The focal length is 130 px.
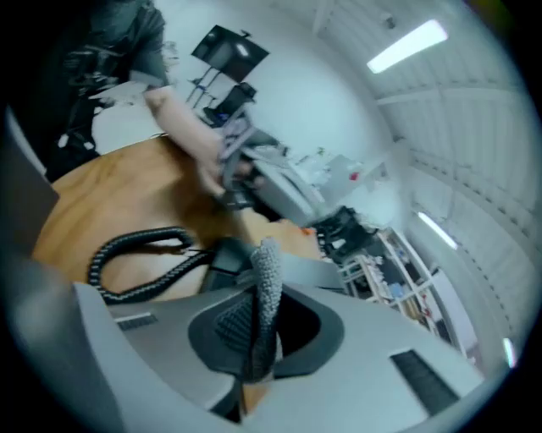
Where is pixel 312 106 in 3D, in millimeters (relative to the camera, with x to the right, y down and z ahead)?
(761, -1932, 1816)

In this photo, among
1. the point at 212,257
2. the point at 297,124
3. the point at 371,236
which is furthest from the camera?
the point at 297,124

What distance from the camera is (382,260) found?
2.50 meters

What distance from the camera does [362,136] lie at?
1.94 meters

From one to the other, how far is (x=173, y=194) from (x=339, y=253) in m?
2.15

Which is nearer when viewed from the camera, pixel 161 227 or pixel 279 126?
pixel 161 227

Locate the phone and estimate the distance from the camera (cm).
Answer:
(223, 253), 14.9 cm

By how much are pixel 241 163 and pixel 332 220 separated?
109.72 inches

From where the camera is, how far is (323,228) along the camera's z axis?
240.2 centimetres

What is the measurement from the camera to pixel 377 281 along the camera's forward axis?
190.9 cm

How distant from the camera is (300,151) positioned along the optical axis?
7.440 feet

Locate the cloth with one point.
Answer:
(261, 313)

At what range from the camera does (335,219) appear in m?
2.56

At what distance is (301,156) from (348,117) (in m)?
1.22

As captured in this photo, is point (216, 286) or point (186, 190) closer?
point (216, 286)

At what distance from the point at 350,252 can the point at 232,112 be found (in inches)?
119.63

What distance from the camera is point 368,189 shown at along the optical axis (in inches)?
96.12

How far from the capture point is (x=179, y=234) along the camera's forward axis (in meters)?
0.13

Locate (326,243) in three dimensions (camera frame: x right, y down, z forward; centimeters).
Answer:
(95.7, 48.3, 204.6)
